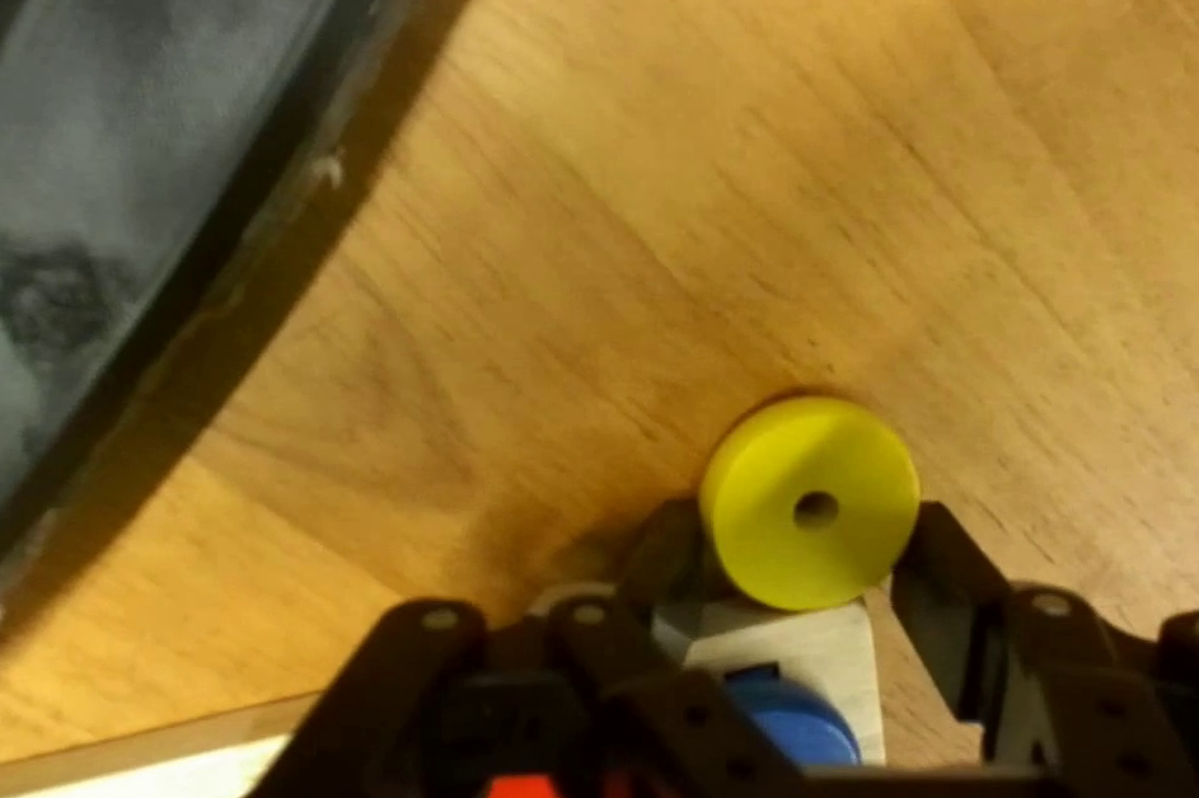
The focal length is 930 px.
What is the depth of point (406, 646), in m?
0.114
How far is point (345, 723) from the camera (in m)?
0.100
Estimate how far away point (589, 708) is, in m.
0.117
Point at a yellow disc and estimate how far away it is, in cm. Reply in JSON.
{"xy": [808, 494], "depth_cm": 16.3}
